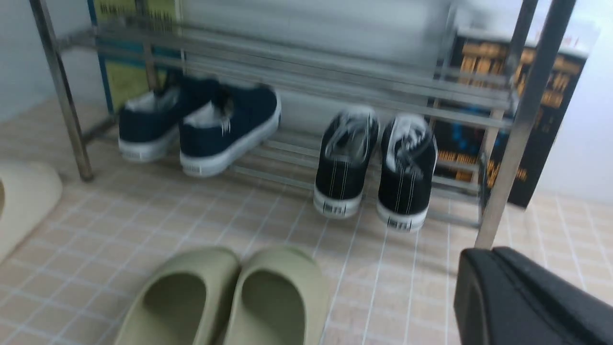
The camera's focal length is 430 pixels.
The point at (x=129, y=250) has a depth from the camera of 0.664 m.
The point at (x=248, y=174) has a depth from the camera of 0.844 m.
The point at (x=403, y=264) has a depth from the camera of 0.669 m.
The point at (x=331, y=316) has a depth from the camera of 0.575 m.
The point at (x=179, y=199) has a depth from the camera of 0.783 m.
